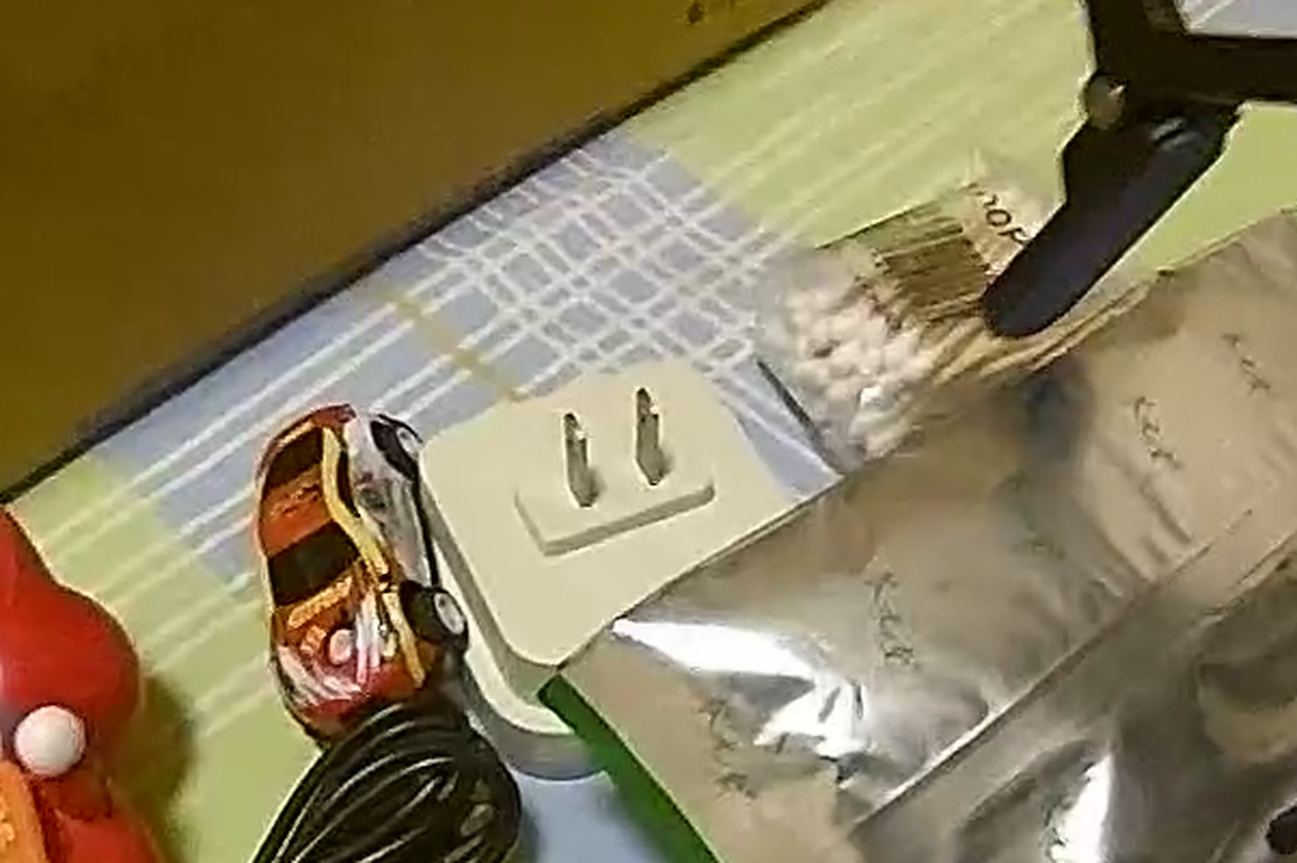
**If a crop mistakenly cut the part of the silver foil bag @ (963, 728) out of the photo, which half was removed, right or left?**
Right

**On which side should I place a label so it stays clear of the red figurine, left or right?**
Right

